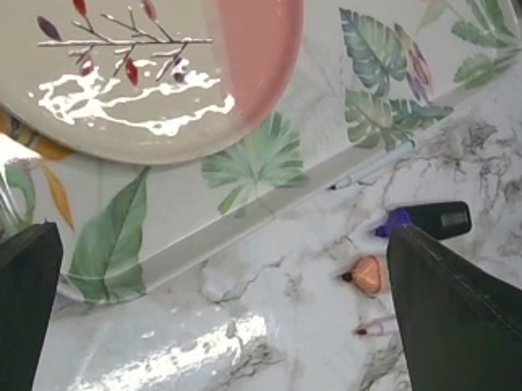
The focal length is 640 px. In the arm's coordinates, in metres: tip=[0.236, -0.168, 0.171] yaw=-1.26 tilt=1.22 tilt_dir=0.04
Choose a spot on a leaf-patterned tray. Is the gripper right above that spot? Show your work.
Leaf-patterned tray: at (410, 25)
Spot straight below the gripper: (20, 278)
Offset right in the picture ≈ 0.258 m
Offset up in the picture ≈ 0.188 m
Picture right, in the arm's axes = (cos(yaw), sin(yaw)) = (cos(-1.26), sin(-1.26)) = (0.306, -0.952)
Picture up, in the arm's axes = (-sin(yaw), cos(yaw)) = (0.952, 0.306)
Move = offset right × picture right + offset up × picture up = 0.258 × (0.306, -0.952) + 0.188 × (0.952, 0.306) = (0.258, -0.188) m
New position = tip + move = (0.236, -0.168) + (0.258, -0.188) = (0.494, -0.356) m
Length of the move = √(0.258² + (-0.188)²) = 0.319 m
Lined up (within 0.02 m)? 0.319 ≥ 0.02, so no
